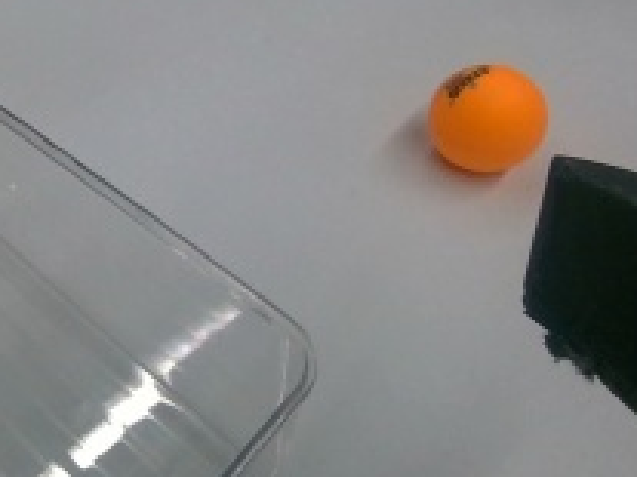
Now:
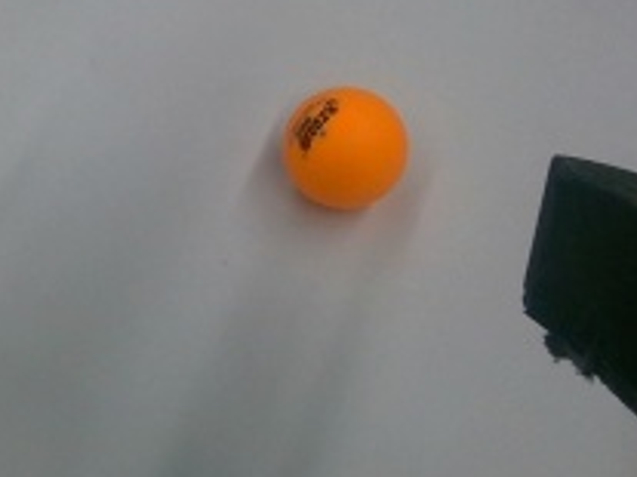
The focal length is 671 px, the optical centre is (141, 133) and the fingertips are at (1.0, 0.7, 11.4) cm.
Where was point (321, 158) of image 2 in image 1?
[464, 110]
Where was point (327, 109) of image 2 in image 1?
[480, 70]
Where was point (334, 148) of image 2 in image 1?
[477, 105]
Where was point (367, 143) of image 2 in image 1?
[509, 108]
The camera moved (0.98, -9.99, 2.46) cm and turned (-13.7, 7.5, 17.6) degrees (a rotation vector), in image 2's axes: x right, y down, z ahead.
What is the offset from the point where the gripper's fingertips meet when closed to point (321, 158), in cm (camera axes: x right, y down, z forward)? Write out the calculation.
In image 1: (464, 110)
Lens distortion: small
With the camera's turn undone = (464, 110) rotated by (13.7, -7.5, -17.6) degrees = (330, -133)
Shift in y = -133 - 158 = -291 px
Pixels from centre = -133 - 133 = -266 px
Depth = (focal length · move down - pixels from centre · move ahead) / shift = (671 · (-9.99) - (-266) · 2.46) / (-291) = (-6703.29 - (-654.36)) / (-291) = -6048.93 / (-291) = 20.8 cm
Right of the camera = (x - centre x) · depth / focal length = (321 - 141) · 20.8 / 671 = 5.6 cm
Down from the camera = (y - centre y) · depth / focal length = (158 - 133) · 20.8 / 671 = 0.8 cm
From the fingertips = (right, down, depth) - fingertips = (5.6, 0.8, 20.8) - (1.0, 0.7, 11.4) = (4.6, 0.1, 9.4) cm
Would closing now pinch that exact spot? no
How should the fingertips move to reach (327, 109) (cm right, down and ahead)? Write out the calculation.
In image 1: (480, 70)
Lens distortion: small
With the camera's turn undone = (480, 70) rotated by (13.7, -7.5, -17.6) degrees = (337, -179)
Shift in y = -179 - 109 = -288 px
Pixels from centre = -179 - 133 = -312 px
Depth = (focal length · move down - pixels from centre · move ahead) / shift = (671 · (-9.99) - (-312) · 2.46) / (-288) = (-6703.29 - (-767.52)) / (-288) = -5935.77 / (-288) = 20.6 cm
Right of the camera = (x - centre x) · depth / focal length = (327 - 141) · 20.6 / 671 = 5.7 cm
Down from the camera = (y - centre y) · depth / focal length = (109 - 133) · 20.6 / 671 = -0.7 cm
From the fingertips = (right, down, depth) - fingertips = (5.7, -0.7, 20.6) - (1.0, 0.7, 11.4) = (4.7, -1.4, 9.2) cm
Would closing now pinch that exact spot? no
